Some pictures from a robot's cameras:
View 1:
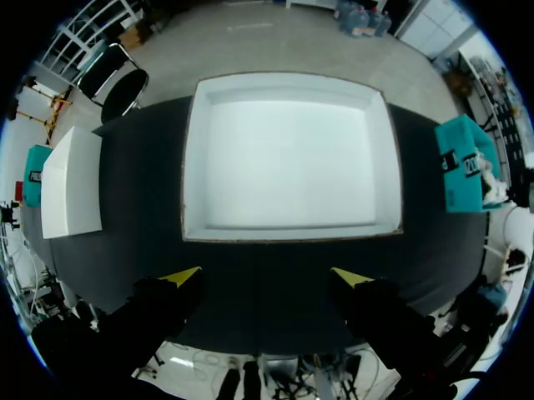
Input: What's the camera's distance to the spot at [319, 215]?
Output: 346 mm.
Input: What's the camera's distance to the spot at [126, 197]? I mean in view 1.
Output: 349 mm.
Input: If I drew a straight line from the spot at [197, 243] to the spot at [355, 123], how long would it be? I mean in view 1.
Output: 451 mm.
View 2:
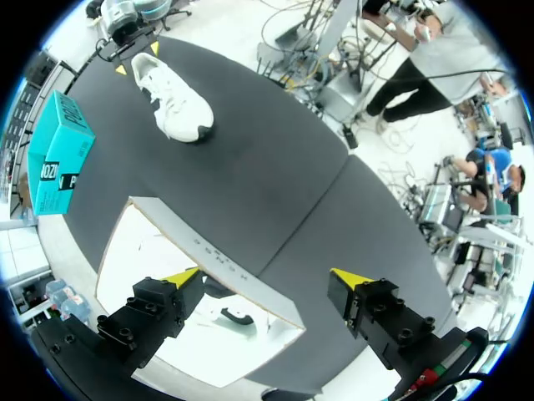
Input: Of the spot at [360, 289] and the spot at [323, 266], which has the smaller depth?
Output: The spot at [360, 289].
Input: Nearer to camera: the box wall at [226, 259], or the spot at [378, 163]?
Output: The box wall at [226, 259].
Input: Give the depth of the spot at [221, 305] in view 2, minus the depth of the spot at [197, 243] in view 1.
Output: -101 mm.
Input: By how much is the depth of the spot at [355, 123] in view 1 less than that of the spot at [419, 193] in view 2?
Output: 847 mm.
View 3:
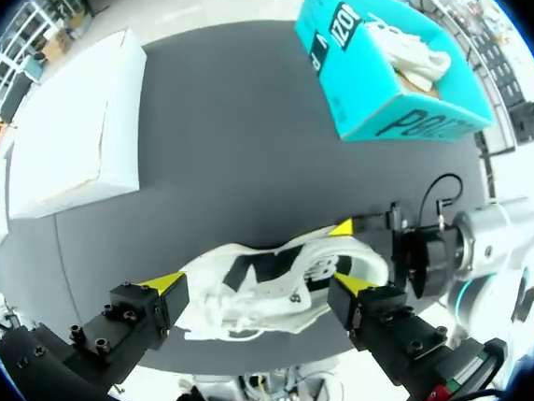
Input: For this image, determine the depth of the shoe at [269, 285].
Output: 185 mm.
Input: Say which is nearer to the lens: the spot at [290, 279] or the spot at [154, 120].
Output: The spot at [290, 279].
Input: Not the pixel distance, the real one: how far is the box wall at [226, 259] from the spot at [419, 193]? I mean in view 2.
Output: 1740 mm.
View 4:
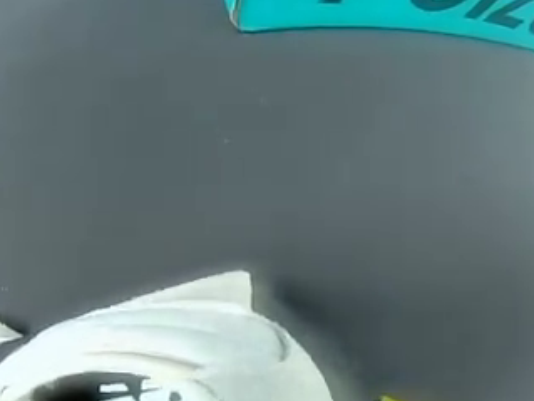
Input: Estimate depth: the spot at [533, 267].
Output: 205 mm.
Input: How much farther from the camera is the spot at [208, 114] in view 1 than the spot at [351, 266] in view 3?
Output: 93 mm.
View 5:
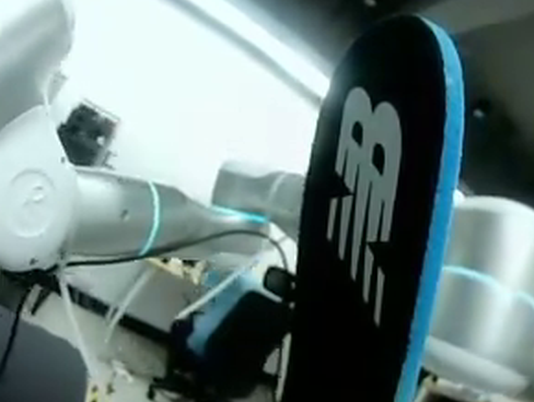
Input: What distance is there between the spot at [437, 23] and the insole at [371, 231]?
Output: 2636 mm.
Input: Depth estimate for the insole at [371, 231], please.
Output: 116 mm.
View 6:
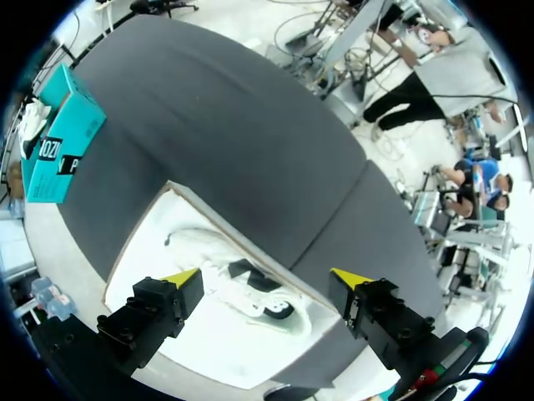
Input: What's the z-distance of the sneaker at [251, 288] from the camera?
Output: 250 mm.
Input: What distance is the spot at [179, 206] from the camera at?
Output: 304 mm.
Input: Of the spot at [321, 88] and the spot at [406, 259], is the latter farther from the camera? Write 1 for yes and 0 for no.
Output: 0
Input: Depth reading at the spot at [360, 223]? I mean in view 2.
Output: 364 mm.
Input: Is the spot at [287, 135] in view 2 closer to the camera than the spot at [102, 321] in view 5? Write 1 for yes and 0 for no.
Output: 1
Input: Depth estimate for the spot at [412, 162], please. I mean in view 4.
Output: 208 mm.
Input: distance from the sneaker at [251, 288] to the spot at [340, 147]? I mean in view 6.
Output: 356 mm.
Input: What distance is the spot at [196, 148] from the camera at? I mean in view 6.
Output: 317 mm.
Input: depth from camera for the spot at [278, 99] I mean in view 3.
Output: 288 mm.
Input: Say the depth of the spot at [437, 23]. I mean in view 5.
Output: 2224 mm.
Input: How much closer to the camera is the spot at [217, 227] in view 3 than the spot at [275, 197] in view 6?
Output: 76 mm.
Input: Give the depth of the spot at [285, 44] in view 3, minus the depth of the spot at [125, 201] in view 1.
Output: -53 mm.
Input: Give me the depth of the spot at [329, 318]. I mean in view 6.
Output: 276 mm.
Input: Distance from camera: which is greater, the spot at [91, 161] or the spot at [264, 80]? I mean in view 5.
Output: The spot at [264, 80].
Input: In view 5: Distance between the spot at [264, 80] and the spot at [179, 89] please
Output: 708 mm.
